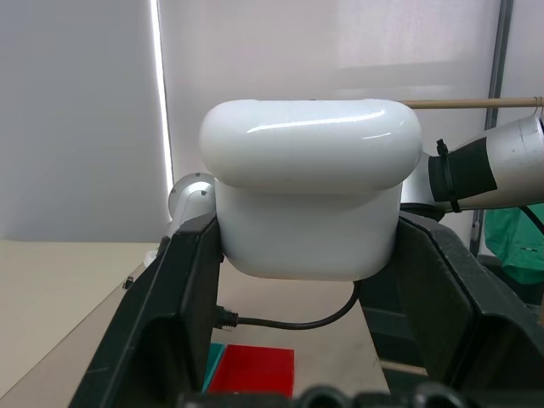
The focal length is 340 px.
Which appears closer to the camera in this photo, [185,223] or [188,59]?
[185,223]

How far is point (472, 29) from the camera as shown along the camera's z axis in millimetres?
841

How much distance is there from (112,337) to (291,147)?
0.05 meters

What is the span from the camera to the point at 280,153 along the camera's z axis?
73mm

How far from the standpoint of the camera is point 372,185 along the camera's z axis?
3.01 inches

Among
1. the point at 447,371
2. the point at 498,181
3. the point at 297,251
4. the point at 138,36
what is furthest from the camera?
the point at 138,36

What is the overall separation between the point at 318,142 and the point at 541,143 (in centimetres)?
24.7

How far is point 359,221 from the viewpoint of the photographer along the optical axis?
0.09m

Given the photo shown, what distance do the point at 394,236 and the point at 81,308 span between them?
500 mm

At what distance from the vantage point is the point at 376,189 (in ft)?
0.26

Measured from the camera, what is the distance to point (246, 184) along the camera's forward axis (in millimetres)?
79

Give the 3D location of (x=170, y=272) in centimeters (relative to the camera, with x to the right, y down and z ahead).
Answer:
(-2.0, 1.3, 6.7)

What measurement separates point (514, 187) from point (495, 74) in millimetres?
791

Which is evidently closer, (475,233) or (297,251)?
(297,251)

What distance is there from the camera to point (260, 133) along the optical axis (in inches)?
2.87

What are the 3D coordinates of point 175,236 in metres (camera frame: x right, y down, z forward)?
(-0.023, 0.007, 0.079)

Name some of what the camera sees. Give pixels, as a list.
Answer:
- white case (309, 199)

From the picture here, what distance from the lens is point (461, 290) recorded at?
62 millimetres
